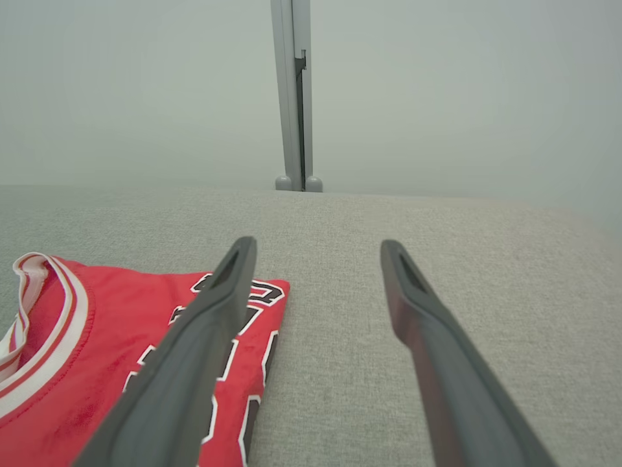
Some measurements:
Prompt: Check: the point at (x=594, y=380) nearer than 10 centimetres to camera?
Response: no

